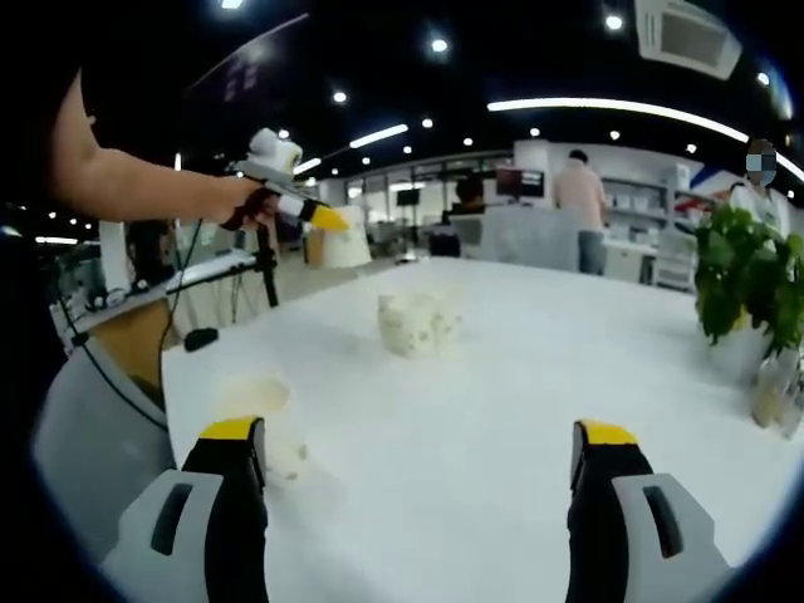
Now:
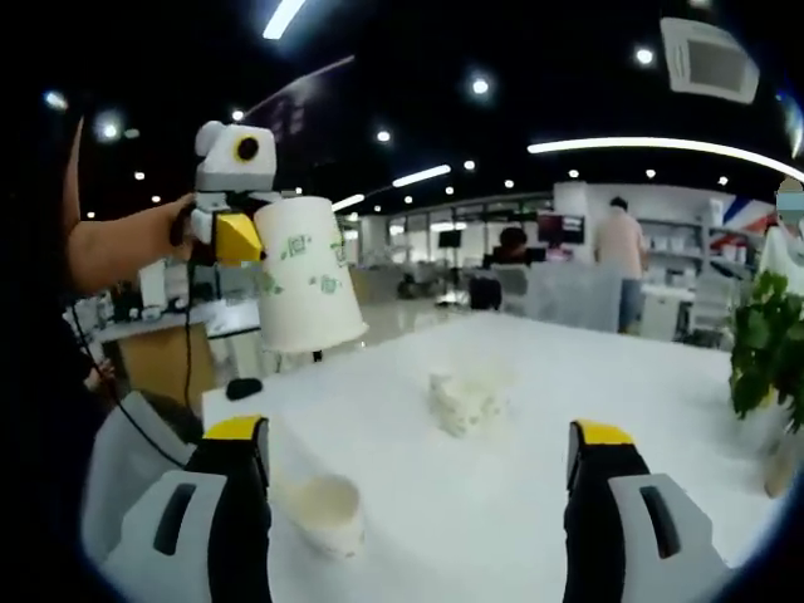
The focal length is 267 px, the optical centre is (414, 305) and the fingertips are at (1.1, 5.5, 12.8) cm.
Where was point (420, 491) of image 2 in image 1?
[368, 411]
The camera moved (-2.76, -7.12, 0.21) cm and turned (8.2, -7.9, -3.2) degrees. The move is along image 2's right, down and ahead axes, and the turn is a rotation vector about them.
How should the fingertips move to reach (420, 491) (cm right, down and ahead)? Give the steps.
Same point in image 1: (368, 411)
Lens distortion: too large to triangulate
Depth by eye ≈ 28.4 cm
Right of the camera ≈ 0.8 cm
Down from the camera ≈ 24.2 cm
From the fingertips = (right, down, depth) - fingertips = (0.8, 24.2, 28.4) - (1.1, 5.5, 12.8) = (-0.3, 18.7, 15.6) cm
Would the fingertips close on that exact spot? no
